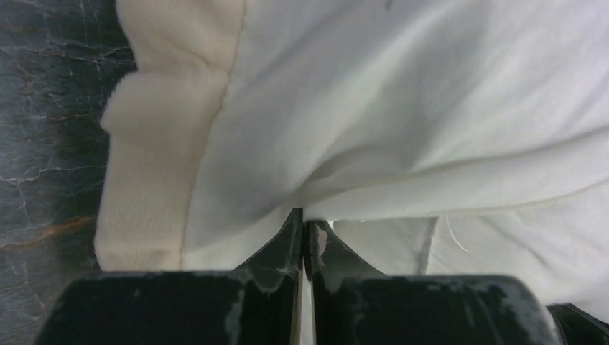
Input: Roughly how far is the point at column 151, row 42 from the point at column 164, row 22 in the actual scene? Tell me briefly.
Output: About 1.2 centimetres, straight-line.
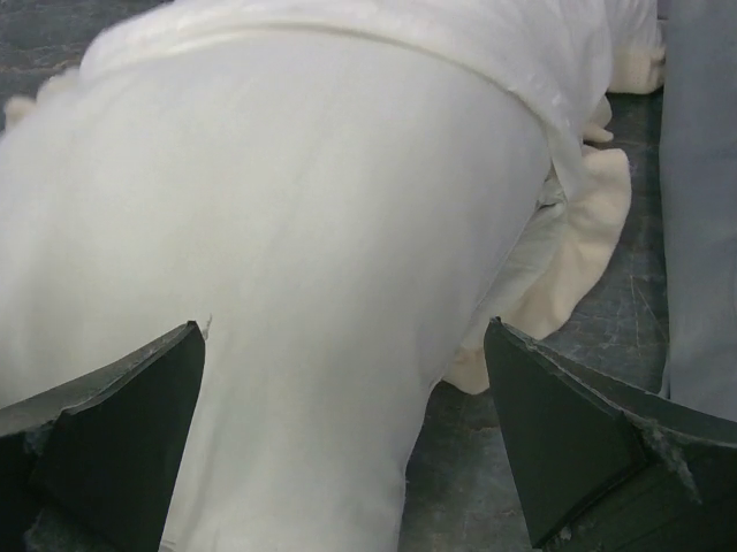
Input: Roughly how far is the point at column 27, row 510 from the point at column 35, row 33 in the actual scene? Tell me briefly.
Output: About 71.7 centimetres, straight-line.
